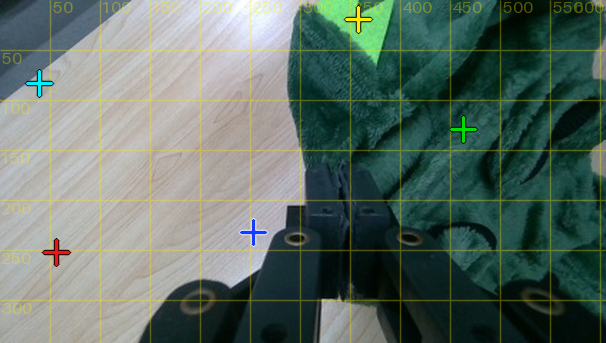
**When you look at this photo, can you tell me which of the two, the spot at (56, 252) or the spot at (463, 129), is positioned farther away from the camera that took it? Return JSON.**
{"value": "spot at (56, 252)"}

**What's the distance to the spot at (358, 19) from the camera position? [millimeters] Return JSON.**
{"value_mm": 106}

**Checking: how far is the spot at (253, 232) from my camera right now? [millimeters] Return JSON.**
{"value_mm": 224}

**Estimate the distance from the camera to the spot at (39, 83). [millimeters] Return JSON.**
{"value_mm": 301}

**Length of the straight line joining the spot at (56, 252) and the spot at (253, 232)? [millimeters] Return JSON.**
{"value_mm": 153}

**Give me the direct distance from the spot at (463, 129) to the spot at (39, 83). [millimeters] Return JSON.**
{"value_mm": 374}

